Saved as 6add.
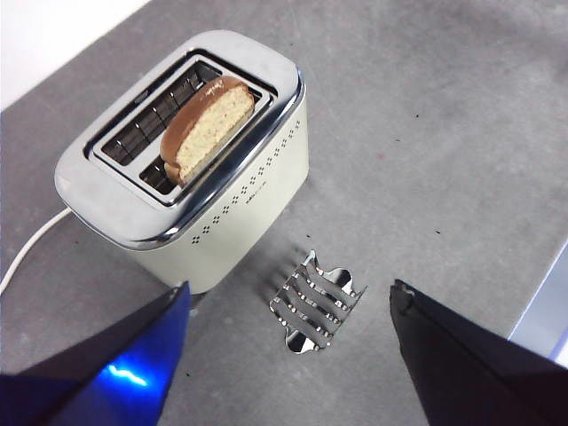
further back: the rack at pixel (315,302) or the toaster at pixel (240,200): rack
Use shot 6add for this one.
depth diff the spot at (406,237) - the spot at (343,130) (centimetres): -8.4
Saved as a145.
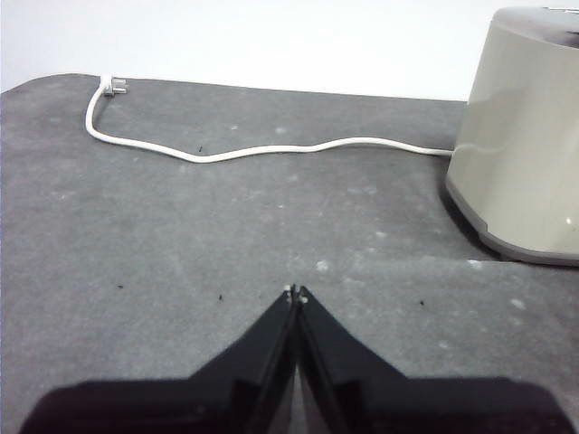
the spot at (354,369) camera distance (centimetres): 8.2
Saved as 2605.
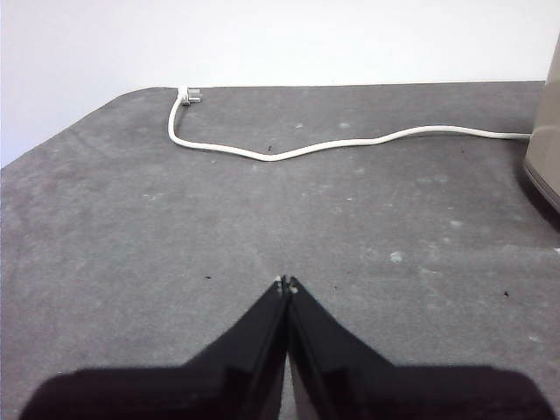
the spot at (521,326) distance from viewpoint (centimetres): 25.6
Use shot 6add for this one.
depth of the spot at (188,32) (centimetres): 71.3
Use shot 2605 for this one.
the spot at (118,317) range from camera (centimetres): 28.5
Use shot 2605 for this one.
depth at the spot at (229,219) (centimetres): 38.1
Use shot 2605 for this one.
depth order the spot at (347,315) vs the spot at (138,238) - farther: spot at (138,238)
